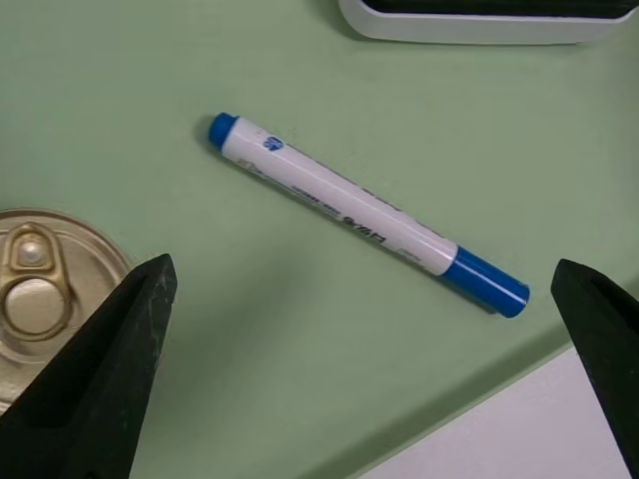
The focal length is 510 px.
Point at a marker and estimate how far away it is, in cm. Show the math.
Location: (355, 209)
Edges: (211, 124), (525, 306)
Size in pixels = √((525 − 211)² + (306 − 124)²) = 363 px
True size ≈ 14.4 cm
Depth = focal length × true size ÷ size in pixels = 510 × 14.4 ÷ 363 = 20.2 cm
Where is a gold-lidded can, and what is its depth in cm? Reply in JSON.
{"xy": [18, 309], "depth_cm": 15.6}
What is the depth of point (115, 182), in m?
0.19
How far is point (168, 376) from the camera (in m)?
0.20
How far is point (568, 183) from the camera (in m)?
0.23
